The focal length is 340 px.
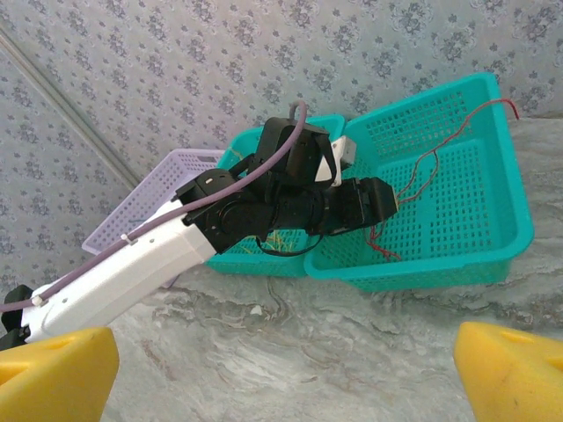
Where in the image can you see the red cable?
(478,109)

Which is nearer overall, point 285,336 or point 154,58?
point 285,336

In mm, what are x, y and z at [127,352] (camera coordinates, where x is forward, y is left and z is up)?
(609, 276, -253)

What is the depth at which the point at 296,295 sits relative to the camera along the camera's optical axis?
1.818 feet

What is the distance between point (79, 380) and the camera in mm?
79

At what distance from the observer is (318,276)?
440 mm

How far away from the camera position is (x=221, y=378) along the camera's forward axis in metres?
0.505

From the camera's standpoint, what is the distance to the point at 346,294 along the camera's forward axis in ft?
1.707

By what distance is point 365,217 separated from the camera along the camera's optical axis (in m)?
0.420

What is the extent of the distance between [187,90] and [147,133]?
20.6cm

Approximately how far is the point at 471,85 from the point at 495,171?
0.160 meters

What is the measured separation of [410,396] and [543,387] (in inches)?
15.45

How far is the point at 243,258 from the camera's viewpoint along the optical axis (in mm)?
504

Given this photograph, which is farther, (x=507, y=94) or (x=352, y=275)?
(x=507, y=94)

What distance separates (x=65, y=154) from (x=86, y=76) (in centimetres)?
20.9

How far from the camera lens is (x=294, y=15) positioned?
1.960 ft

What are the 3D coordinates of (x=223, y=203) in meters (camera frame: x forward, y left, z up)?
(0.326, 0.056, 0.007)

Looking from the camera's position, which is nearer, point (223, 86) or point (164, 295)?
point (164, 295)
